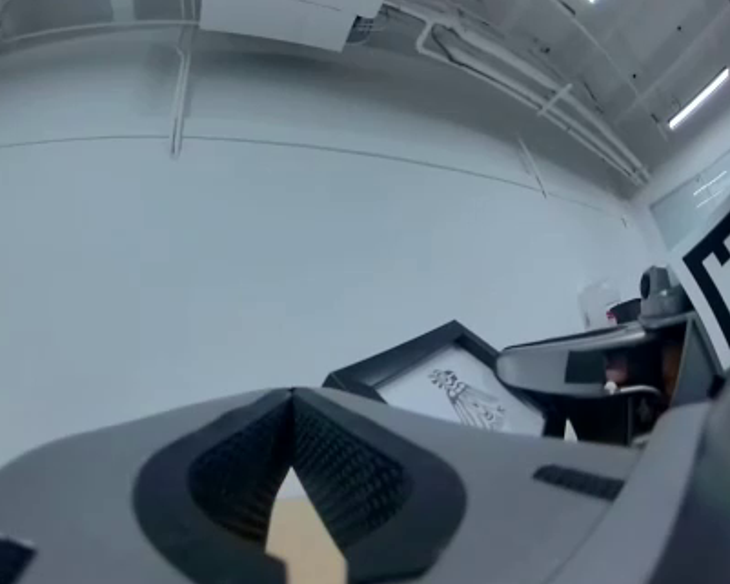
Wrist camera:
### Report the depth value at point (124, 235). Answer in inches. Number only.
24.3

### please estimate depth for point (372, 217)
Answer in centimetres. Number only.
106.1

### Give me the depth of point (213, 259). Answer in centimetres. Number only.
74.1

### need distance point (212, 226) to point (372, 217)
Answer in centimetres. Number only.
60.1

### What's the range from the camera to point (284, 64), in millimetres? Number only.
1143

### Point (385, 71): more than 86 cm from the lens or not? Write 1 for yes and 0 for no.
1

